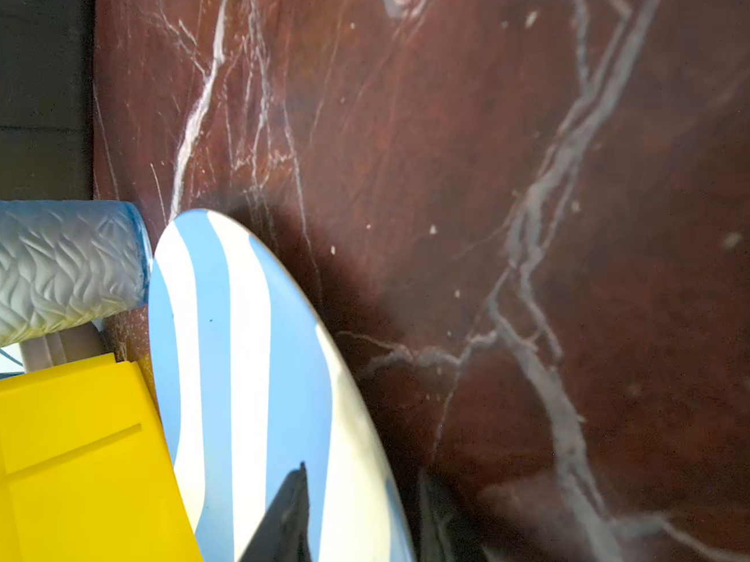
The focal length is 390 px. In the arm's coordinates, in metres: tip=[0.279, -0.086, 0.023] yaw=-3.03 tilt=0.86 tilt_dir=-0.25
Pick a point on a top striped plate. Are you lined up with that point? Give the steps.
Top striped plate: at (260, 399)
Going straight down, the gripper lands at: (396, 459)
Error right in the image ≈ -0.069 m
Error up in the image ≈ -0.009 m (measured parallel to the ground, though from here the point appears above the landing spot)
Image right, in the arm's axes = (cos(yaw), sin(yaw)) = (cos(-3.03), sin(-3.03)) = (-0.994, -0.111)
Image up, in the arm's axes = (-sin(yaw), cos(yaw)) = (0.111, -0.994)
Move = error right × image right + error up × image up = -0.069 × (-0.994, -0.111) + (-0.009) × (0.111, -0.994) = (0.068, 0.017) m
Target = tip + move = (0.279, -0.086) + (0.068, 0.017) = (0.347, -0.069) m
Distance to move = √(0.068² + 0.017²) = 0.070 m
Lined up (within 0.02 m)? 0.070 ≥ 0.02, so no
